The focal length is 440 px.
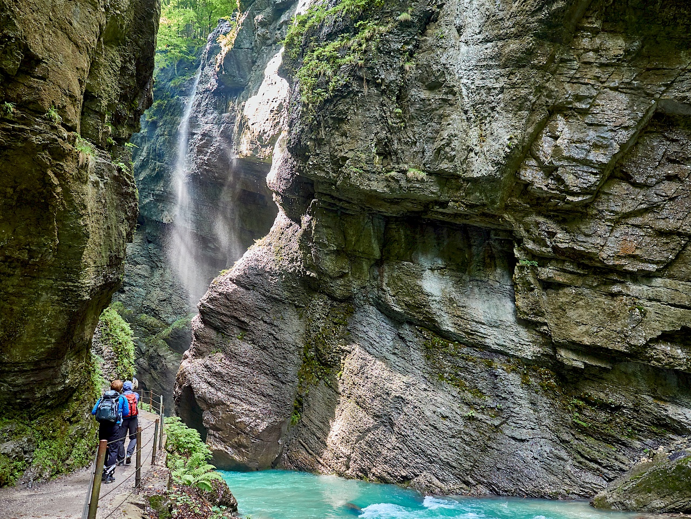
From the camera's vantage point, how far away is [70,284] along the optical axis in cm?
611

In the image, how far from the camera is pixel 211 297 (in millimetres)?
14359

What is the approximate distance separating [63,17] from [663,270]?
1064 cm

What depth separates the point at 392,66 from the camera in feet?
34.4

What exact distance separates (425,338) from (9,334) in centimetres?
835

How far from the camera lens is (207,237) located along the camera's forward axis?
20812 mm

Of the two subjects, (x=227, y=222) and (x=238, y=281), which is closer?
(x=238, y=281)

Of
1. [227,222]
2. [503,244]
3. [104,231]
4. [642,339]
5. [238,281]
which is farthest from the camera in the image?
[227,222]

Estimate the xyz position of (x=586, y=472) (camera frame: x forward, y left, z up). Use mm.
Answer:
(8875, -4841, -4272)

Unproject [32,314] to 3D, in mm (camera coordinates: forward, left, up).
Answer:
(5934, 4208, -739)

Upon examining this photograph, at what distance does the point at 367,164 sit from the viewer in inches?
417

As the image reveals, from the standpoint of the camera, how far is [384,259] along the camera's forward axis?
12.0 m

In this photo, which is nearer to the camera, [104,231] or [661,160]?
[104,231]

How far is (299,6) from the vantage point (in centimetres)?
1560

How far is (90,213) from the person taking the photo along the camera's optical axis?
610 centimetres

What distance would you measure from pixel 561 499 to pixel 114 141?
10707mm

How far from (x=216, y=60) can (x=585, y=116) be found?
16.3 metres

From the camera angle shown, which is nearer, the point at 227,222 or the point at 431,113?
the point at 431,113

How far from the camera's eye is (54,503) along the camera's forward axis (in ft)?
17.8

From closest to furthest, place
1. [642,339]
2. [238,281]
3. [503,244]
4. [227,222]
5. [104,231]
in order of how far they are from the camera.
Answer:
[104,231]
[642,339]
[503,244]
[238,281]
[227,222]

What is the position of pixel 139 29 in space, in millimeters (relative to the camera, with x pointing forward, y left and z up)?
(7578, 3541, 3935)

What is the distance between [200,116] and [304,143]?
10.5 meters

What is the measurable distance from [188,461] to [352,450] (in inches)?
166
